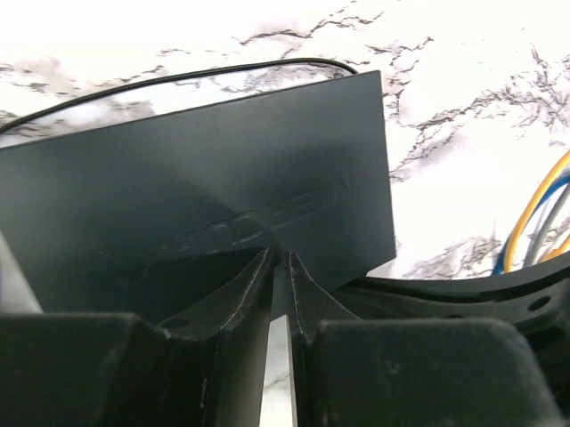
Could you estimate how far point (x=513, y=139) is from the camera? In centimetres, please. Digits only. 26.9
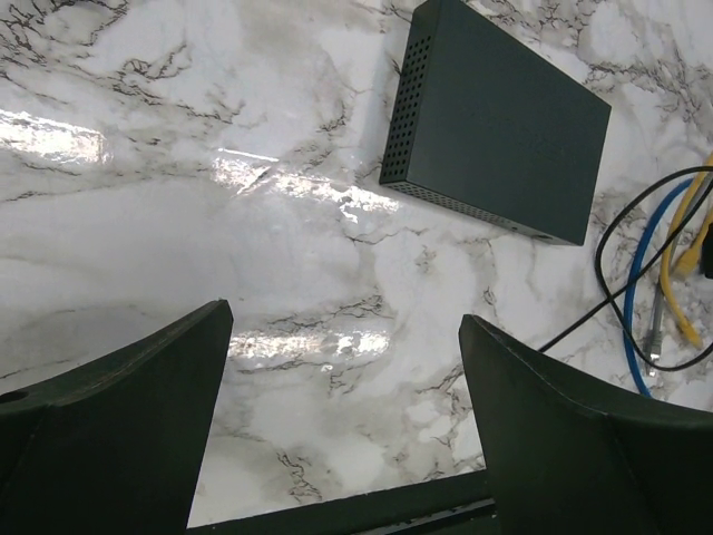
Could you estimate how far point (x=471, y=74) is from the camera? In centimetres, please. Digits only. 22.8
